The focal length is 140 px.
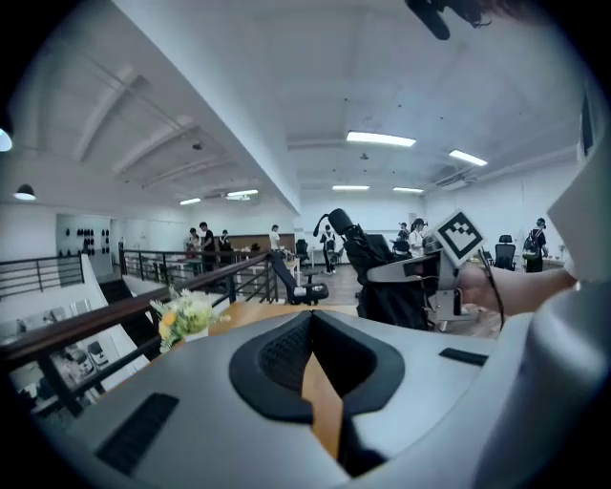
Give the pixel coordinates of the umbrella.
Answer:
(391, 304)

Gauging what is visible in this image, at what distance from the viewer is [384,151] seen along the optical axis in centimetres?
346.1

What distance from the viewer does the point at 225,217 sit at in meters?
6.33

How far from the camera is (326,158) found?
13.259 ft

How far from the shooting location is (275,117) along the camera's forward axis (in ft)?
7.17

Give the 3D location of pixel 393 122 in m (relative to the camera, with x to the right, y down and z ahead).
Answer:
(1.949, -2.682, 2.386)

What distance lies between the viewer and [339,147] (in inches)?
132.75

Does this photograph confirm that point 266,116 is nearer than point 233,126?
No

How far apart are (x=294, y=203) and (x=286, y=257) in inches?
80.75

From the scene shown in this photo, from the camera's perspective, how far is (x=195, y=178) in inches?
162.90

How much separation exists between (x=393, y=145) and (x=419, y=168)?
6.387 feet

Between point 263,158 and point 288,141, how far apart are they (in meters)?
1.91

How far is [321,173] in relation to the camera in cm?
509.2

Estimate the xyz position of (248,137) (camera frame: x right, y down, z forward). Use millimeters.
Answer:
(-655, -1187, 1352)

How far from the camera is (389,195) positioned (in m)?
5.90

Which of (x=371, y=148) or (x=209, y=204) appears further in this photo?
(x=209, y=204)

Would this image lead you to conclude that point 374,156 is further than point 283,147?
Yes

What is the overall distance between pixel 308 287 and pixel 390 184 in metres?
5.67
